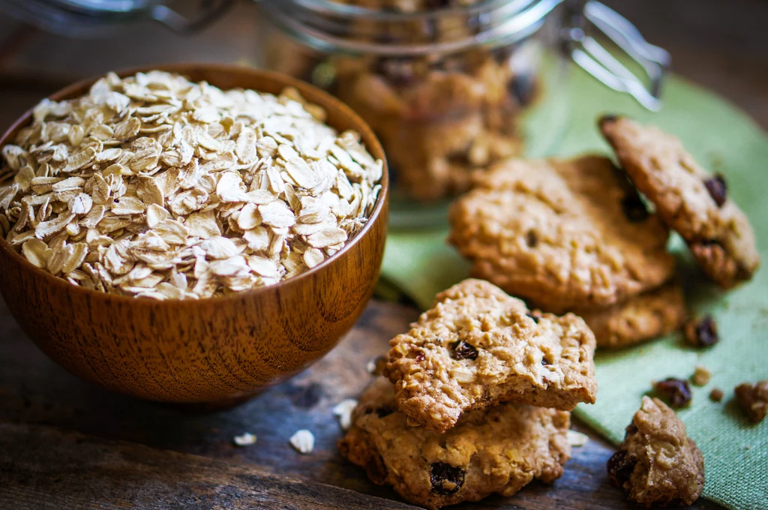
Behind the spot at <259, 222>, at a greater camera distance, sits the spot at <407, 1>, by 8 centimeters.
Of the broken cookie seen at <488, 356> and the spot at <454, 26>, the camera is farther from the spot at <454, 26>.
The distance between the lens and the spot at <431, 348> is 31 centimeters.
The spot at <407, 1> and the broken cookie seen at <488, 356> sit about 14 centimeters from each other.
